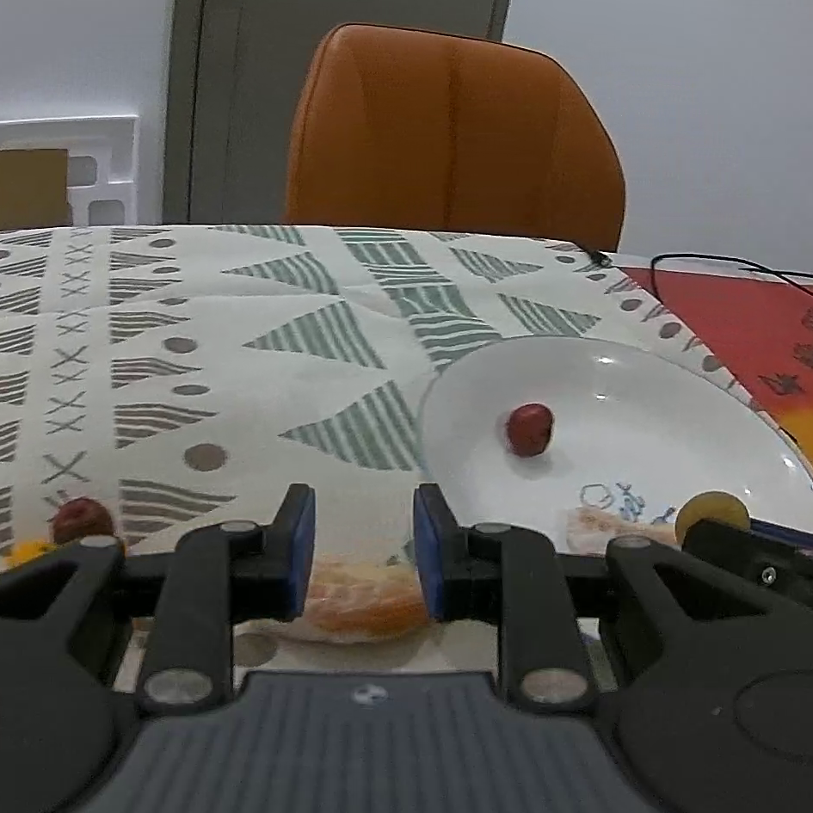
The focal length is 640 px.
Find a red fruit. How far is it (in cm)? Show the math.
Position in the image: (528, 423)
Edges: (529, 403), (529, 457)
Span in the image = 457 − 403 = 54 px
Physical span ≈ 2.7 cm
Depth = focal length × physical span ÷ span in the image = 640 × 2.7 ÷ 54 = 32.0 cm
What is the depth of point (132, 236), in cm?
47.1
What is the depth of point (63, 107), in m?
1.45
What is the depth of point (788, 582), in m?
0.14
